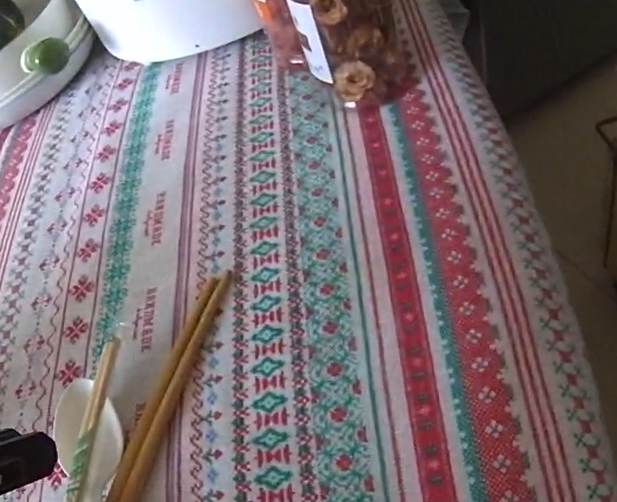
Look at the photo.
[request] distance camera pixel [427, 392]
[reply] 24.1 centimetres
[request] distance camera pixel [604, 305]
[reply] 56.1 centimetres
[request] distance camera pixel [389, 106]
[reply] 36.5 centimetres
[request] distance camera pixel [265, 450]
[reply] 24.9 centimetres
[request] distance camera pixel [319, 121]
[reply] 37.2 centimetres
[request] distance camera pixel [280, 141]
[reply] 36.9 centimetres
